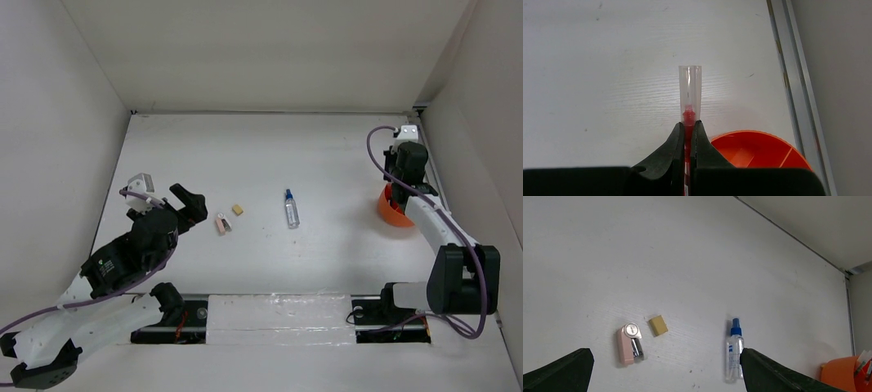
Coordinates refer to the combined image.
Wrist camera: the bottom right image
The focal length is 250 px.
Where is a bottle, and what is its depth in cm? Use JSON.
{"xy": [733, 355], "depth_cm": 50.0}
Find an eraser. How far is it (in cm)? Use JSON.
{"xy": [658, 324], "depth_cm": 44.1}
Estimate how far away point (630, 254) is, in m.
0.461
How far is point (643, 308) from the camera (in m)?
0.447
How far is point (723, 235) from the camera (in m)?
0.602
